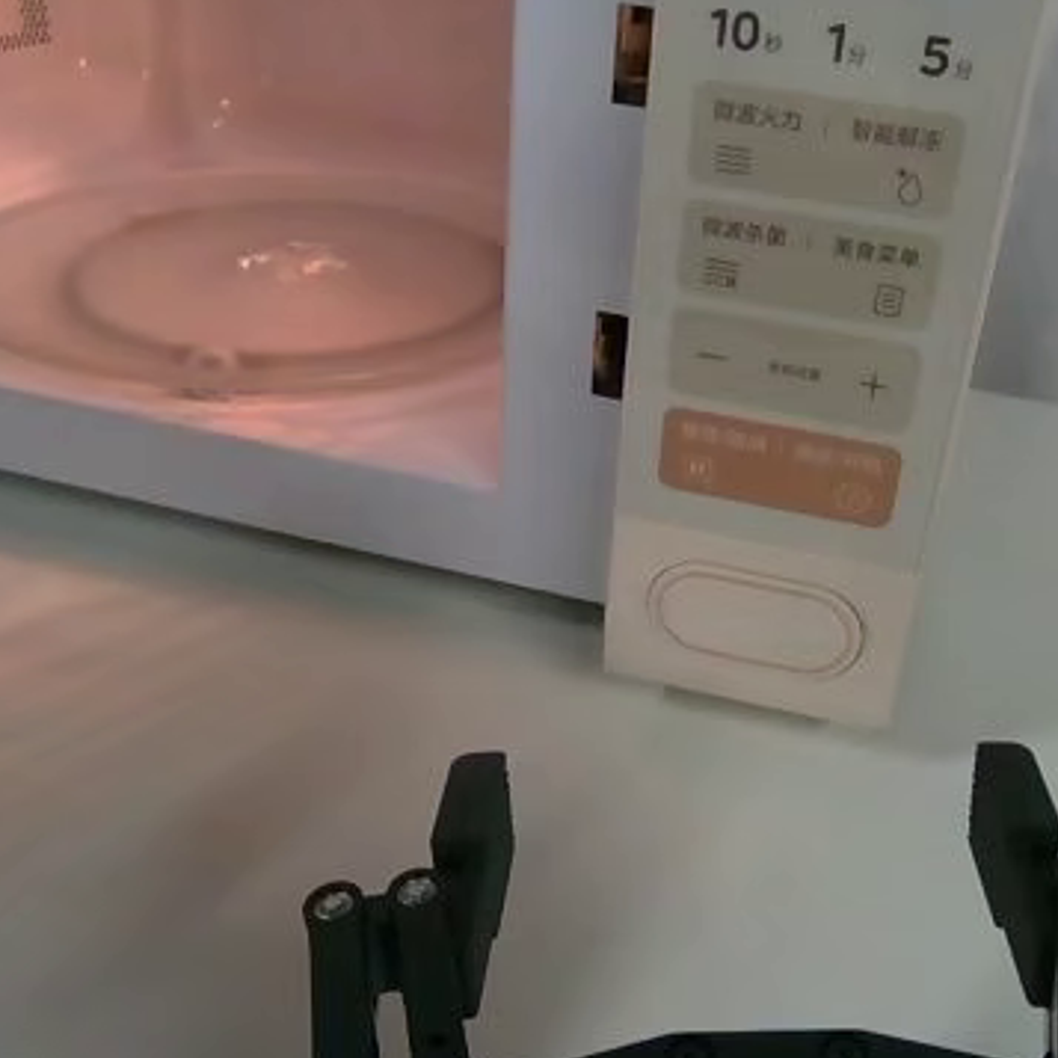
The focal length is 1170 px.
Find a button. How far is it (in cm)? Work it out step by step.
Pixel: (730, 611)
Edges: (651, 596), (860, 640)
Apparent span = sqrt((860 - 651)^2 + (640 - 596)^2) = 214 px
Actual span: about 5.6 cm
Depth = focal length * actual span / apparent span = 1170 * 5.6 / 214 = 30.6 cm
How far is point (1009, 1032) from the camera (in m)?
0.256
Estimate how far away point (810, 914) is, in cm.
27.9
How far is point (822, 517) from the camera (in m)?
0.292
